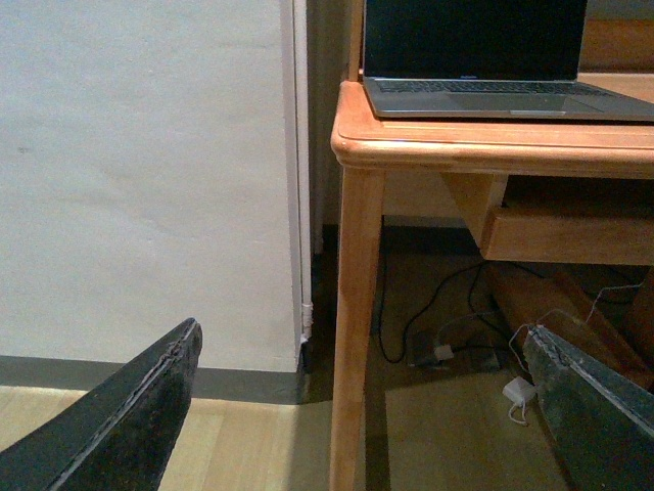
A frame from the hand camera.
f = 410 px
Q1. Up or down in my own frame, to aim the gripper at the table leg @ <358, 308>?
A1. The gripper should go down.

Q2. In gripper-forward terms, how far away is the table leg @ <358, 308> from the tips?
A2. About 28.3 centimeters along the axis.

